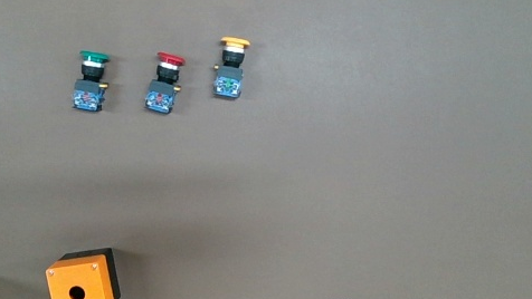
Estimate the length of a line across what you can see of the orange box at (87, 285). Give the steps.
True span ≈ 8.8 cm
Endpoints: (50, 292), (117, 280)
Apparent span = √((117 - 50)² + (292 - 280)²) = 68 px
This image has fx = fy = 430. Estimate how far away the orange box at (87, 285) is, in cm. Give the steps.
Depth = focal length · true span / apparent span = 430 · 8.8 / 68 = 55.6 cm
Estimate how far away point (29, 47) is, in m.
0.60
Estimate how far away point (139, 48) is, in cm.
59.3
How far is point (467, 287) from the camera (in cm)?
62.3
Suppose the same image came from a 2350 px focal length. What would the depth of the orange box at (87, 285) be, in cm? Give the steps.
Depth = focal length · true span / apparent span = 2350 · 8.8 / 68 = 304.1 cm
